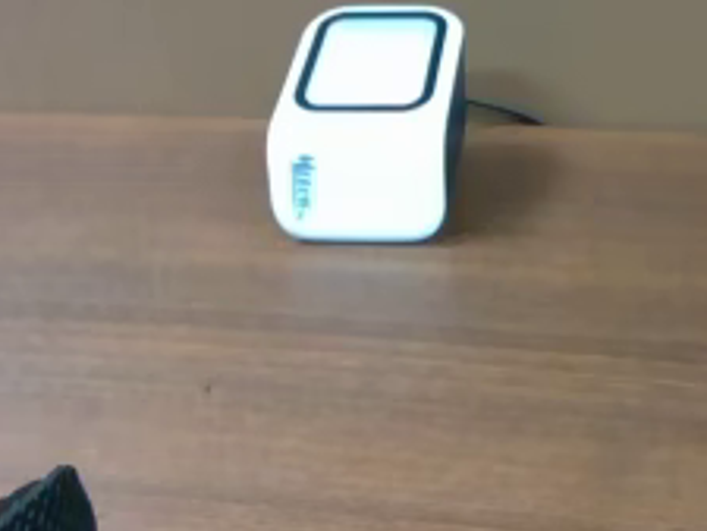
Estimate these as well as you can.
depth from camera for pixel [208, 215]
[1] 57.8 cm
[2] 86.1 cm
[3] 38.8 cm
[1]
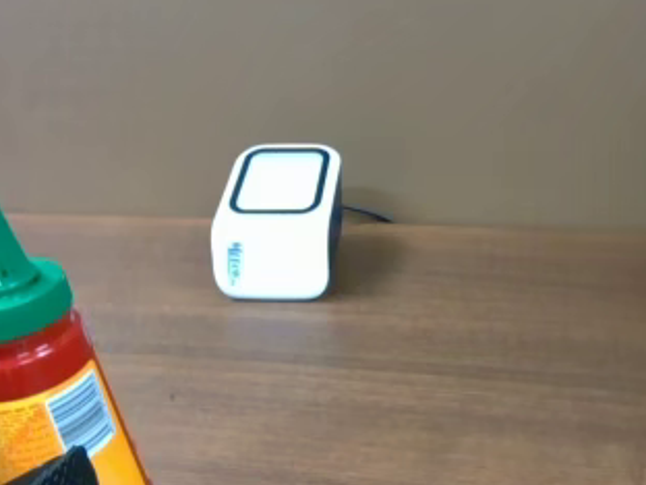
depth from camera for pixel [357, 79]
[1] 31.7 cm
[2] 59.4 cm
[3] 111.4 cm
[2]
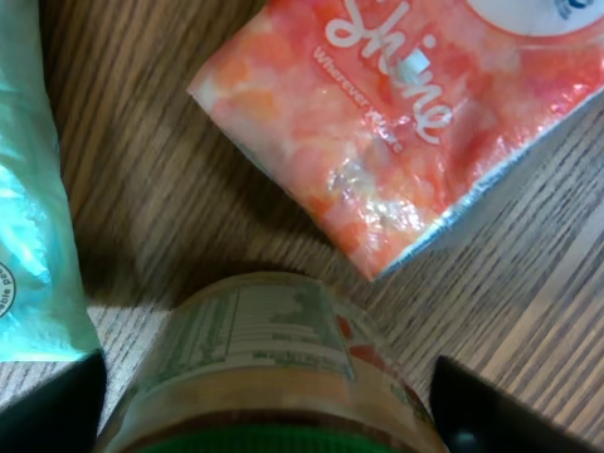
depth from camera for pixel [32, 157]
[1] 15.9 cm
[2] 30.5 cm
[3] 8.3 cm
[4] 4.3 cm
[3]
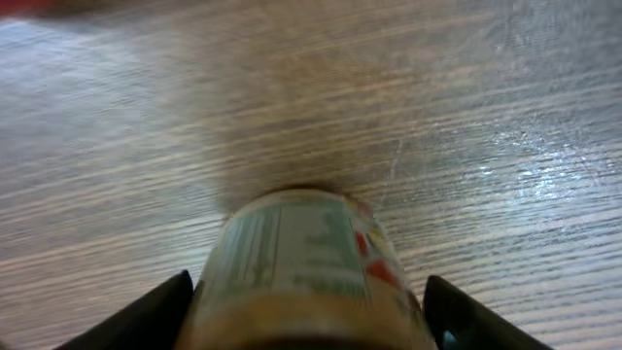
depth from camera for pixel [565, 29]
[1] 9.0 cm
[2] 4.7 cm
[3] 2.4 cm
[1]
